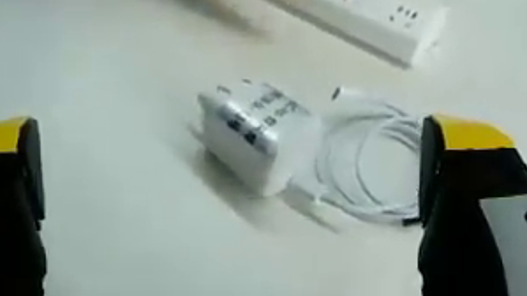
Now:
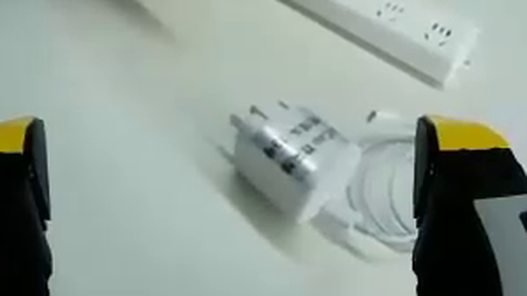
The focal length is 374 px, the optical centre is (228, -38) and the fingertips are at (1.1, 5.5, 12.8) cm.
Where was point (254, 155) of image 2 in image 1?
[221, 131]
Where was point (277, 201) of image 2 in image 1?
[243, 174]
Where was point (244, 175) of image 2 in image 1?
[212, 151]
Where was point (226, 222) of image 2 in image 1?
[197, 198]
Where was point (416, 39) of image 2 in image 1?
[381, 21]
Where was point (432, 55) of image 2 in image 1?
[397, 36]
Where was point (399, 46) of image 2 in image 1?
[362, 28]
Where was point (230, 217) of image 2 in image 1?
[199, 192]
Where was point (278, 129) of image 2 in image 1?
[241, 103]
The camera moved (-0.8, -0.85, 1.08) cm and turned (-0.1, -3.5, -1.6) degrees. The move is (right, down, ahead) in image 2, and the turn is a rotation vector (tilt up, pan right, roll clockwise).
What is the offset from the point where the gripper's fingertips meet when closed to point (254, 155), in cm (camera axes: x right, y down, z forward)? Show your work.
In image 1: (221, 131)
Lens distortion: too large to triangulate
Depth by eye ~ 14.4 cm
Right of the camera ~ 1.1 cm
Down from the camera ~ 8.3 cm
Offset = (right, down, depth) - fingertips = (1.1, 8.3, 14.4) - (1.1, 5.5, 12.8) = (0.0, 2.8, 1.6) cm
Between the fingers? no
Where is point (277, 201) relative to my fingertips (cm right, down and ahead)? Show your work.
In image 1: (243, 174)
Lens distortion: too large to triangulate
Depth by eye ~ 13.6 cm
Right of the camera ~ 2.1 cm
Down from the camera ~ 10.3 cm
Offset = (right, down, depth) - fingertips = (2.1, 10.3, 13.6) - (1.1, 5.5, 12.8) = (1.0, 4.8, 0.8) cm
Between the fingers? no
